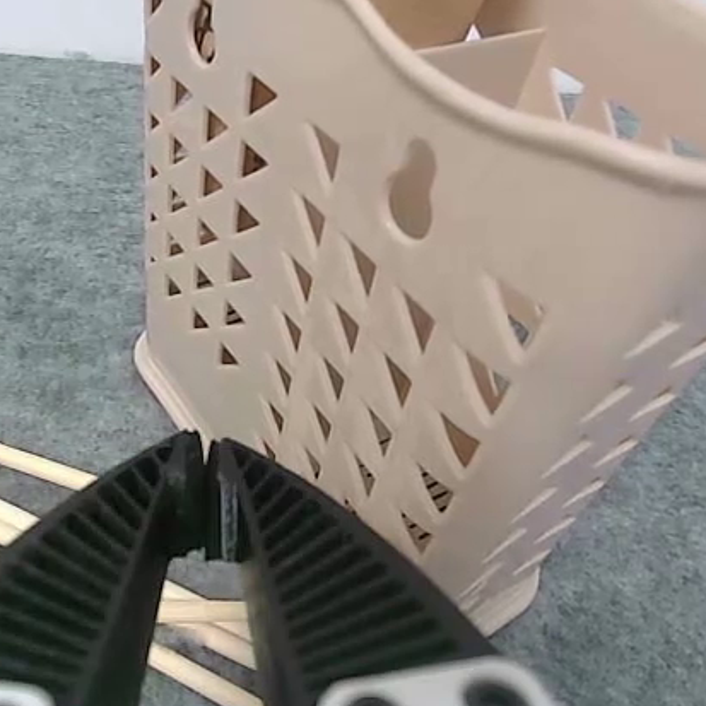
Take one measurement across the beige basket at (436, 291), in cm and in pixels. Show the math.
Real span ≈ 14.1 cm
Opposite edges: (149, 8), (693, 375)
Span in the image = √((693 − 149)² + (375 − 8)²) = 656 px
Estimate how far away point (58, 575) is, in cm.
9.4
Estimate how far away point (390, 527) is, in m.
0.164
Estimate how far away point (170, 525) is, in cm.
11.9
